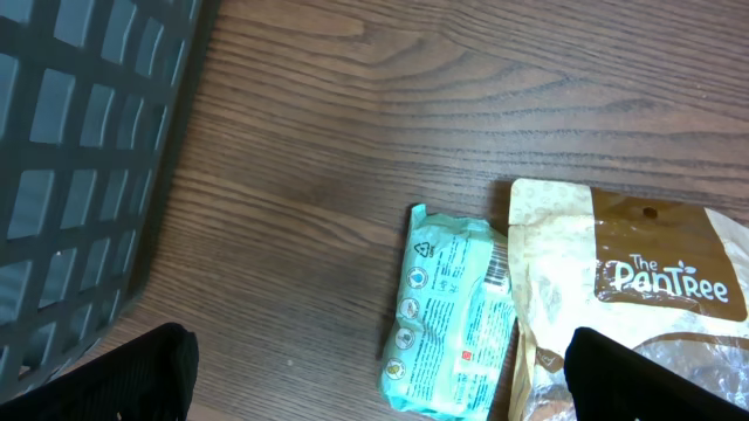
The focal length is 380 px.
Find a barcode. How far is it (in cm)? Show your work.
Location: (497, 278)
Opposite edges: (497, 242), (497, 285)
Size in pixels = 285 − 242 = 43 px
Physical size ≈ 2.6 cm
Distance = focal length × physical size ÷ size in pixels = 380 × 2.6 ÷ 43 = 23.0 cm
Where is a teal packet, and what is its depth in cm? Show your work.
Location: (448, 340)
Opposite edges: (396, 305), (510, 328)
Size in pixels = √((510 − 396)² + (328 − 305)²) = 116 px
Physical size ≈ 6.9 cm
Distance = focal length × physical size ÷ size in pixels = 380 × 6.9 ÷ 116 = 22.6 cm
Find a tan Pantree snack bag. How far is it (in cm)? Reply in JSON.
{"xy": [630, 264], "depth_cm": 19.2}
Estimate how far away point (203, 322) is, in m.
0.265
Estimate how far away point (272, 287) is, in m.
0.259
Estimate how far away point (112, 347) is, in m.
0.271
